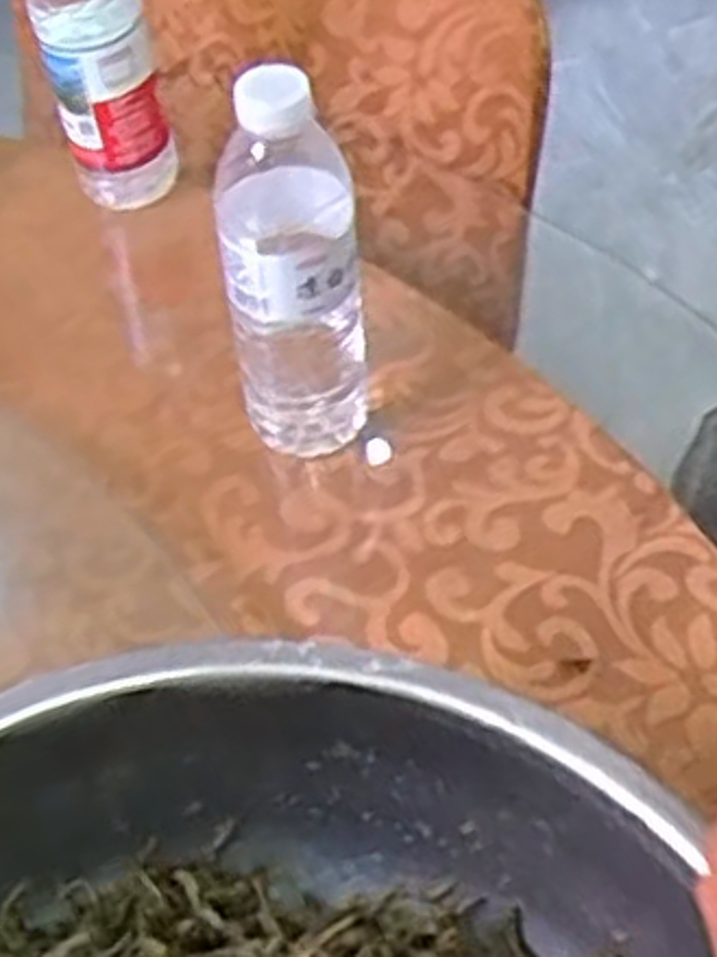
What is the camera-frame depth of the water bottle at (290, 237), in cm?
62.1
